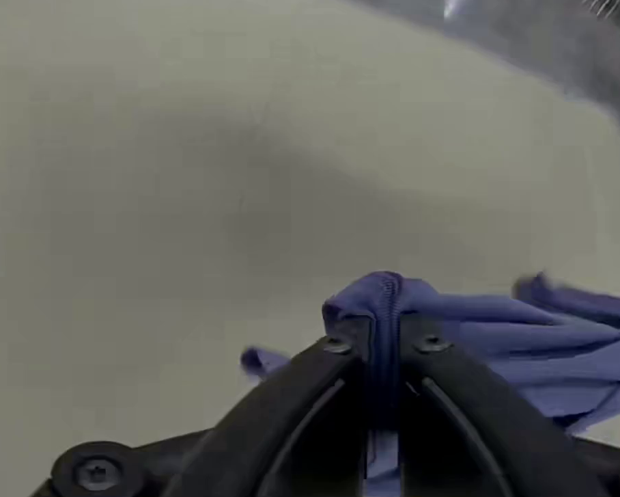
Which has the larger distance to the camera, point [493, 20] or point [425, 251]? point [493, 20]
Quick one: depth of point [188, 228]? 0.484 meters
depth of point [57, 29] 0.543 meters
